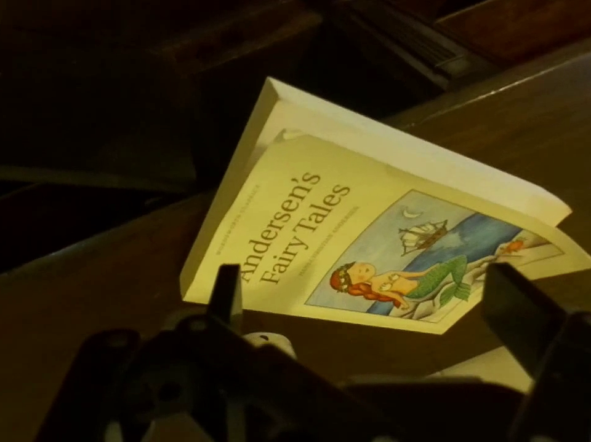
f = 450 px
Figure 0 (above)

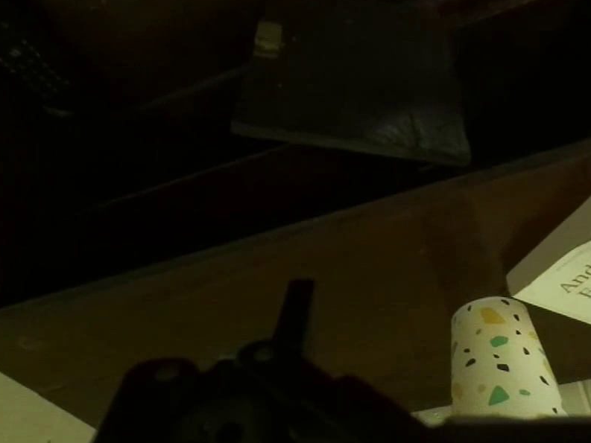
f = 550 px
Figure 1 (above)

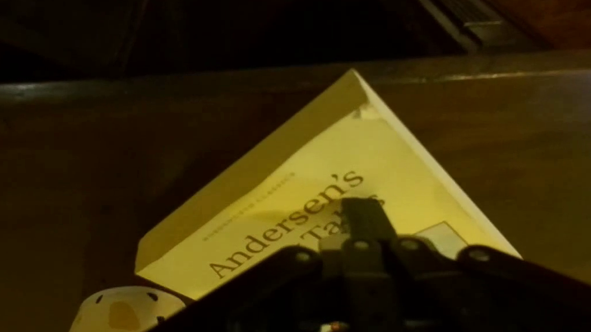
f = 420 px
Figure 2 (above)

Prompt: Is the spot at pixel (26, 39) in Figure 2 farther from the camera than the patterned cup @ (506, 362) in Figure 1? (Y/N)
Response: N

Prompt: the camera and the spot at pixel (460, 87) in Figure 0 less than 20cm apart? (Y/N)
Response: N

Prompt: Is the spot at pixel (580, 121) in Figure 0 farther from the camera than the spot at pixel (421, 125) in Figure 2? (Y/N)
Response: Y

